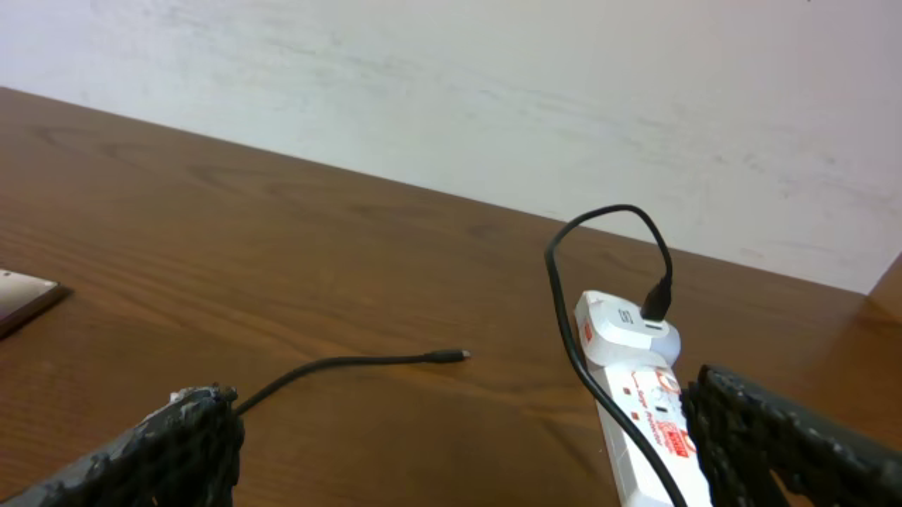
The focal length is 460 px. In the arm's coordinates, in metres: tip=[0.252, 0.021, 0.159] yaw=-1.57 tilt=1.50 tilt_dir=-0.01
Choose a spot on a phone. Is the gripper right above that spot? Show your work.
Phone: at (30, 295)
Where the gripper would land: below the image
Gap right in the image ~ -0.258 m
Gap up in the image ~ 0.187 m
Image right, in the arm's axes = (cos(yaw), sin(yaw)) = (cos(-1.57), sin(-1.57)) = (0.001, -1.000)
Image up, in the arm's axes = (-sin(yaw), cos(yaw)) = (1.000, 0.001)
Move = gap right * image right + gap up * image up = -0.258 * (0.001, -1.000) + 0.187 * (1.000, 0.001) = (0.187, 0.258) m
Target = tip + move = (0.252, 0.021) + (0.187, 0.258) = (0.439, 0.279) m
Distance to move = sqrt(0.187**2 + 0.258**2) = 0.319 m
Lined up (within 0.02 m)? 0.319 >= 0.02, so no
